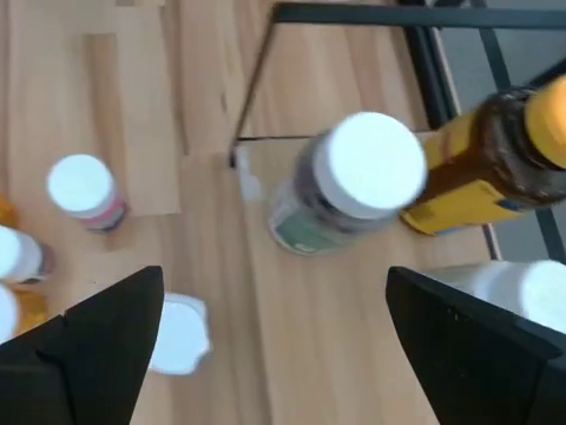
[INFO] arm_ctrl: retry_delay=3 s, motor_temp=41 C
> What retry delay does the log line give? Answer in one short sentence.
The retry delay is 3 s.
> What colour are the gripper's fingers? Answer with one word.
Black
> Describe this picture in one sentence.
Several bottles stand on a wooden surface and a metal-framed rack, seen from above, with two gripper fingers at the bottom of the view.
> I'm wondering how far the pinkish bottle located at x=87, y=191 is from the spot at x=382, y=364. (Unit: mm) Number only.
235
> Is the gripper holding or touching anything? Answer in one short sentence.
The gripper does not appear to be holding anything.
